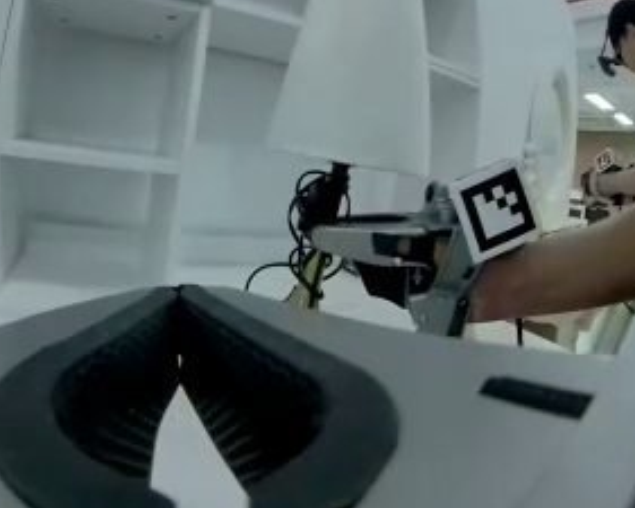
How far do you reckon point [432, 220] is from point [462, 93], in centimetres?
They're about 74.2 cm apart.
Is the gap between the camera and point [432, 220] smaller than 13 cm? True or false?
false
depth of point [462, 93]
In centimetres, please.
Its depth is about 87.8 cm.
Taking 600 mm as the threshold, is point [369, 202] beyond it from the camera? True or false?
true
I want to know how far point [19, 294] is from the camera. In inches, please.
The camera is 16.8 in from point [19, 294].
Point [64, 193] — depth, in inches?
Depth: 21.7 in.
